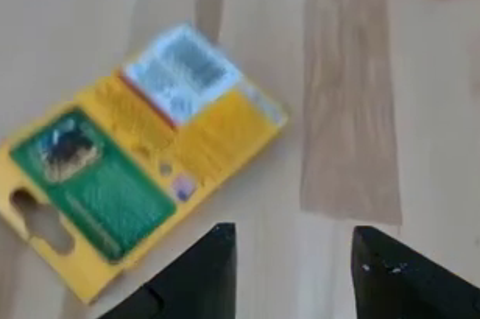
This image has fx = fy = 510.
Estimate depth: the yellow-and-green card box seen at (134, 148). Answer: around 20.3 centimetres
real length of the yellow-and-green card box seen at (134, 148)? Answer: around 11.3 centimetres
